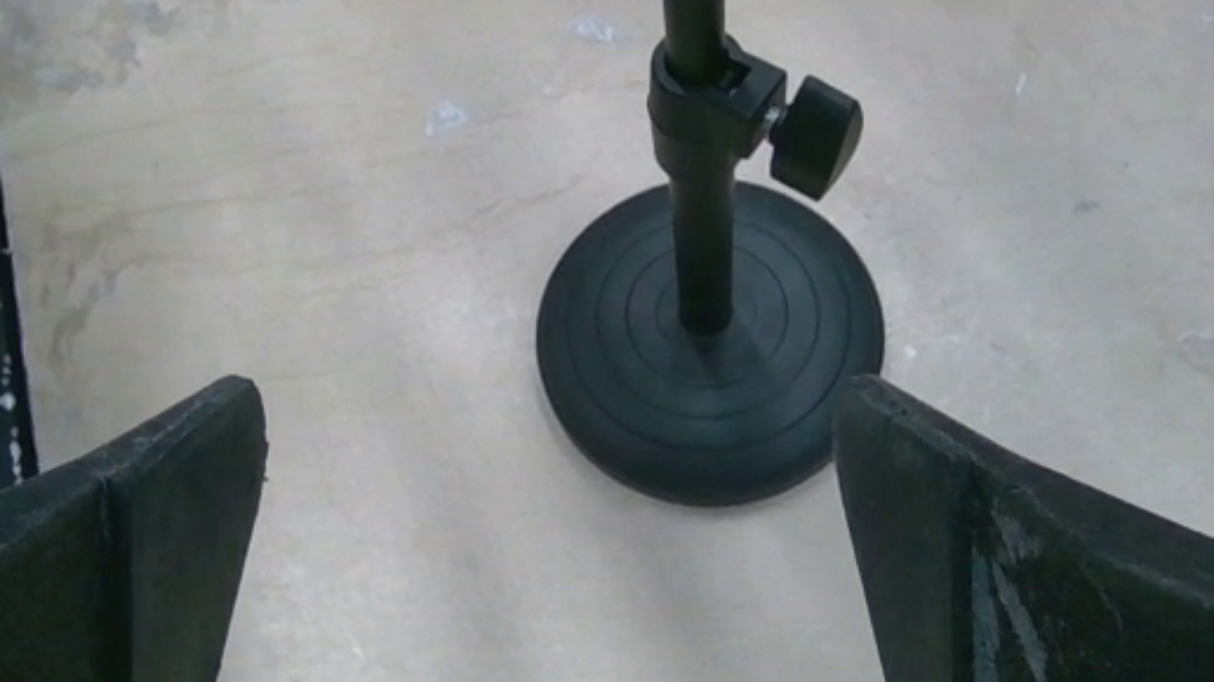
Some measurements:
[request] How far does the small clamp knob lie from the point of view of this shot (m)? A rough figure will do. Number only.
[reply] 0.21
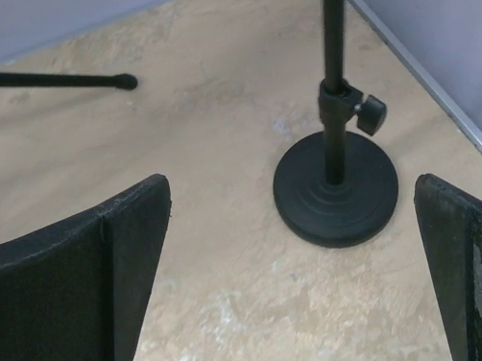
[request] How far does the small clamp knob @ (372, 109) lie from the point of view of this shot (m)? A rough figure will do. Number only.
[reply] 0.25
